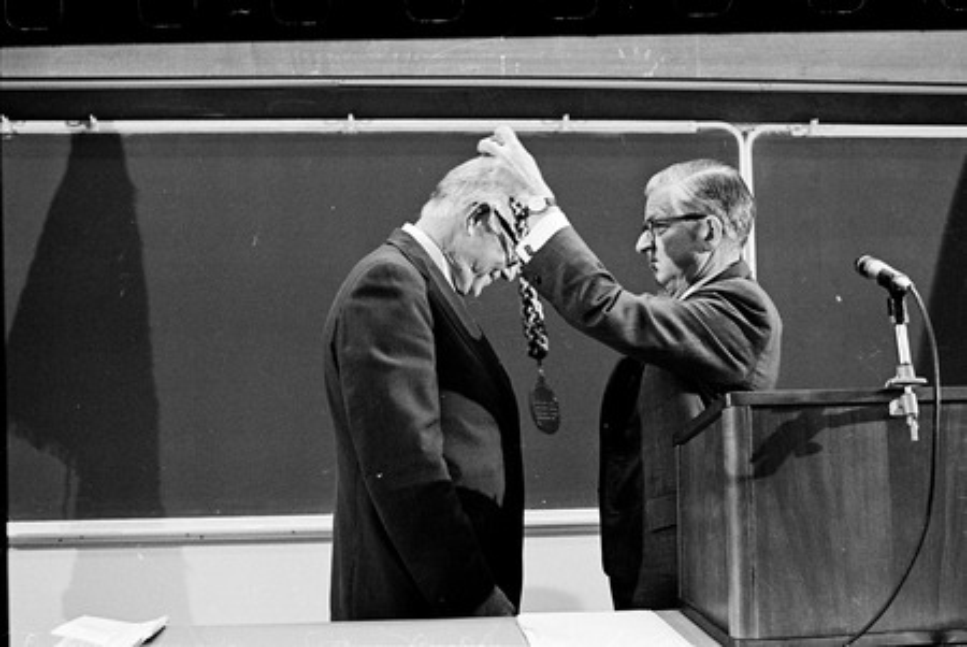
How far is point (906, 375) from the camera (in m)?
1.713
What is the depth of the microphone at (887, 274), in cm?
175.8
